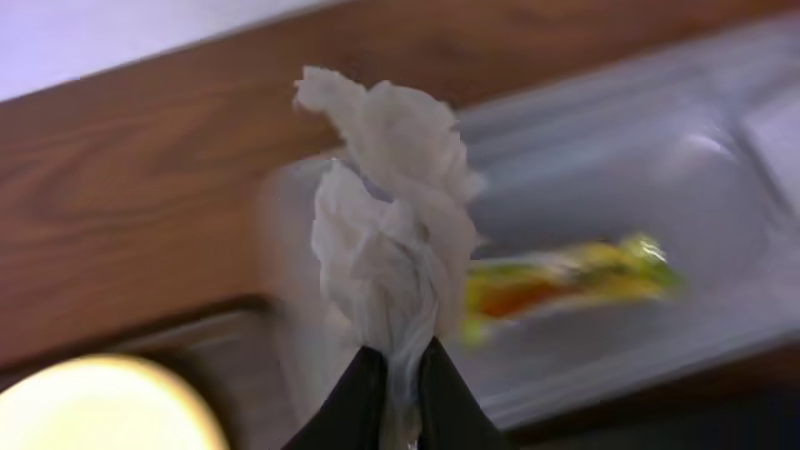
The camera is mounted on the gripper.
**Facing the same way as the lens, would the tub @ (713,150) be off to your right or left? Return JSON.**
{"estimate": "right"}

**Someone who gets it wrong says the motion-blurred wrapper @ (563,281) is on which side of the gripper in the camera view, right or left? Return JSON.**
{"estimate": "left"}

**Imagine arms parked at each side of the frame. Which arm, right or left, would need to stretch less to reach the motion-blurred wrapper @ (563,281)? Return JSON.**
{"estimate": "right"}

**In standard image coordinates, is the x value of the tub @ (713,150) greater than half the image width? Return JSON.**
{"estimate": "yes"}

